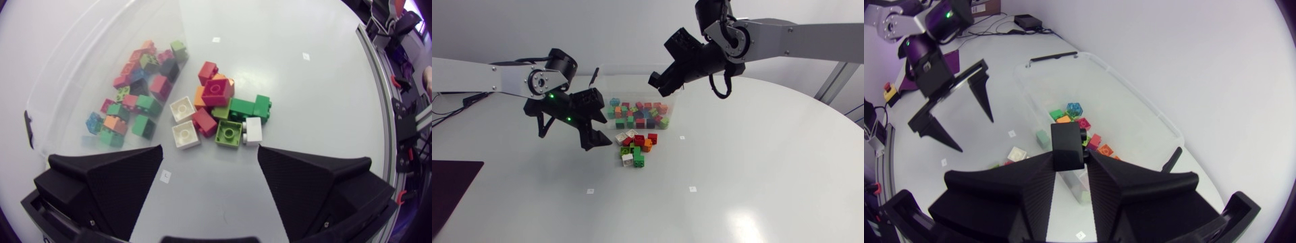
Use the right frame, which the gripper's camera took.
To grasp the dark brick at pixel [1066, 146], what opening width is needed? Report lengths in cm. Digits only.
2.1
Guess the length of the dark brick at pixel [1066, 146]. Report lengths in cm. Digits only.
3.4
